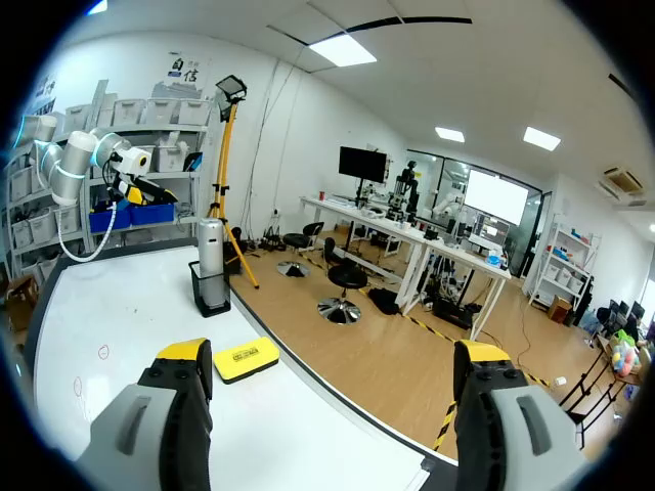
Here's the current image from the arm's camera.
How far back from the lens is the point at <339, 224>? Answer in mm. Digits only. 4313
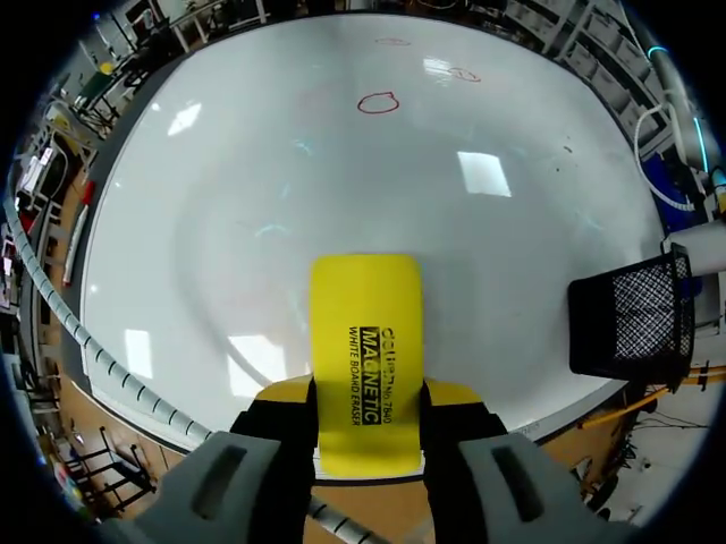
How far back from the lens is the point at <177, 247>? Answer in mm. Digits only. 132
